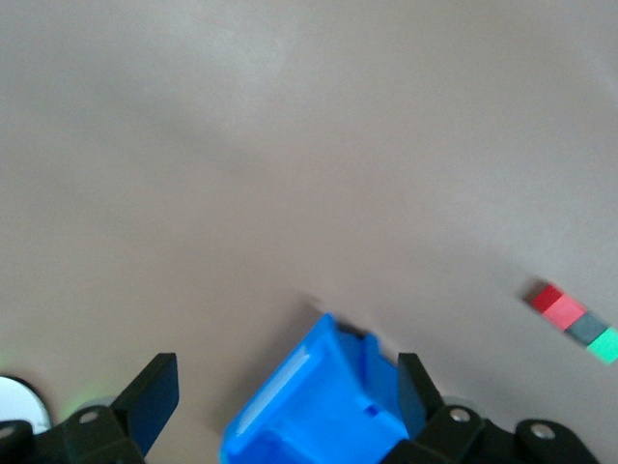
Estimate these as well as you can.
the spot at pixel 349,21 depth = 44 centimeters
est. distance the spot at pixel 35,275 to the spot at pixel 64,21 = 38 centimeters
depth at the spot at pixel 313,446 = 58 centimeters
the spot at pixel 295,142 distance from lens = 48 centimeters
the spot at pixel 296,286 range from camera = 52 centimeters
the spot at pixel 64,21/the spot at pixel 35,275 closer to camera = The spot at pixel 64,21
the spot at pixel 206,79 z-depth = 48 centimeters
